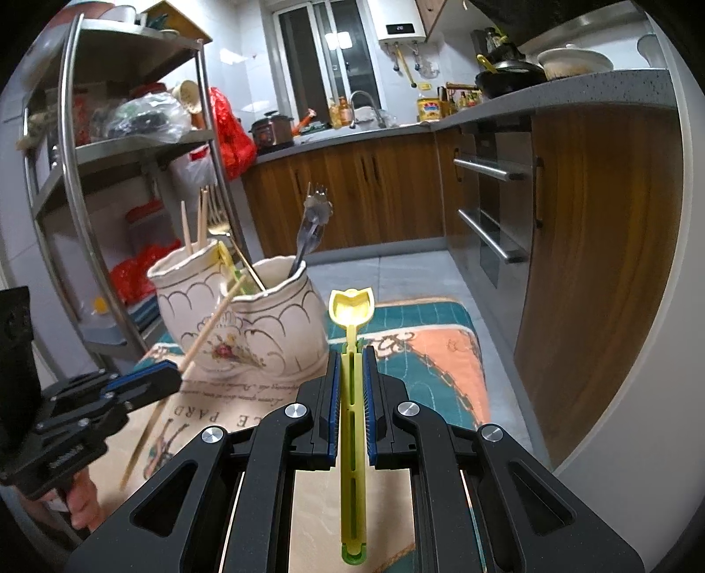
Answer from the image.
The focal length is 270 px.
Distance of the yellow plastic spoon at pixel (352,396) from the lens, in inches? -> I'd say 4.3 inches.
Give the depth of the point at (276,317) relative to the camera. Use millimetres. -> 209 millimetres, roughly.
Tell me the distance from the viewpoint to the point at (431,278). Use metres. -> Roughly 1.393 metres.
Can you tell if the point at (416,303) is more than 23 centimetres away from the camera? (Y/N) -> Y
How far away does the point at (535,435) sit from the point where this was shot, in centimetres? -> About 50.2 centimetres.
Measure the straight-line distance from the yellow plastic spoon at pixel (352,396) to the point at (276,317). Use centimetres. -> Around 12.0 centimetres, point to point.
